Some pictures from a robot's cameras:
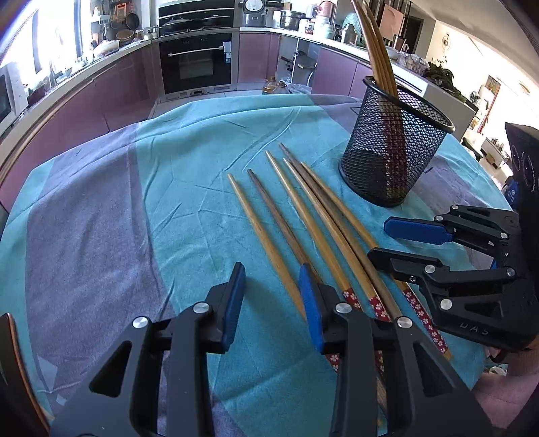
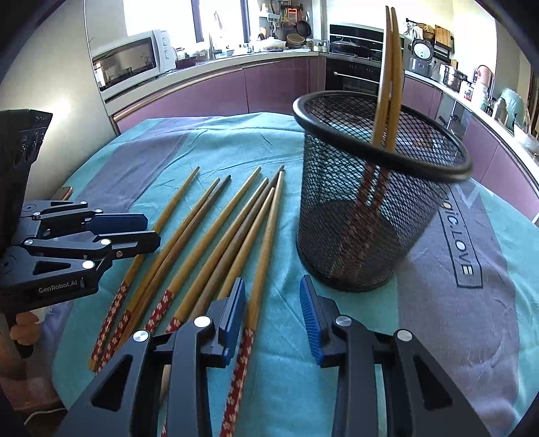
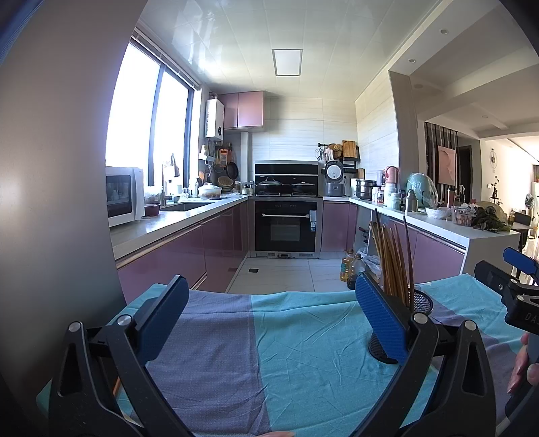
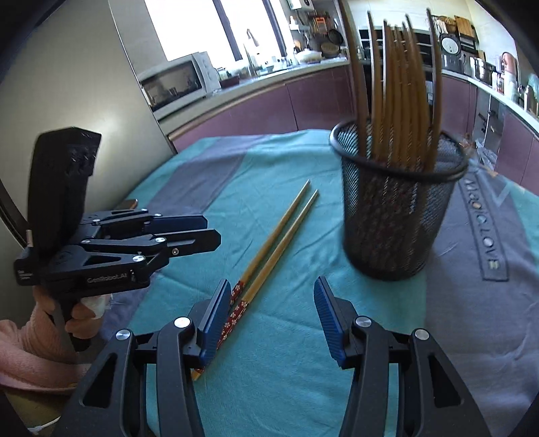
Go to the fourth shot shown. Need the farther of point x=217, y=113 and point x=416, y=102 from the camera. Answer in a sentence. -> I think point x=217, y=113.
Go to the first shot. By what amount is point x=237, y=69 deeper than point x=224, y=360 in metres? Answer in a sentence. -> That's about 1.701 m.
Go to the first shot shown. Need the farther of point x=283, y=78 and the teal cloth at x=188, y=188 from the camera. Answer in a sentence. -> Point x=283, y=78 is further.
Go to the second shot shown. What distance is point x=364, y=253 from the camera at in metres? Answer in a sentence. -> It's 0.092 m away.
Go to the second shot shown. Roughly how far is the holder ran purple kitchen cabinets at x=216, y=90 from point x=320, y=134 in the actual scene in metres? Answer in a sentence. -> That's roughly 0.929 m.
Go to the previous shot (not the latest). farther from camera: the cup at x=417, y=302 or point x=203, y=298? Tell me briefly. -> Point x=203, y=298, I'd say.
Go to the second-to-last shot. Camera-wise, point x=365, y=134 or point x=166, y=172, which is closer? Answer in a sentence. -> The closer one is point x=166, y=172.
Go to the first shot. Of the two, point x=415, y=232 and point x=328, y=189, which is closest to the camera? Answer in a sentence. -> The nearer one is point x=415, y=232.
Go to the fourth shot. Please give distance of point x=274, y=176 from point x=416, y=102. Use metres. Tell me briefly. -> Roughly 0.197 m in a straight line.
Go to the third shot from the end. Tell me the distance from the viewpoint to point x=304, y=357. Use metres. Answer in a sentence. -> It's 0.098 m away.
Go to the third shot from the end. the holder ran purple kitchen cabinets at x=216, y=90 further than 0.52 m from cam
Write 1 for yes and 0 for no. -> 1
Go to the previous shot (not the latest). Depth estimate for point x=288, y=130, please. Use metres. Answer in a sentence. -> That's 2.786 m.
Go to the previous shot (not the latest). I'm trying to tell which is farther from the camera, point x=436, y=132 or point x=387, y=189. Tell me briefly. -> Point x=436, y=132.
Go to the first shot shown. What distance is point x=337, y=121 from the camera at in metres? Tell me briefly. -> Close to 0.255 m.
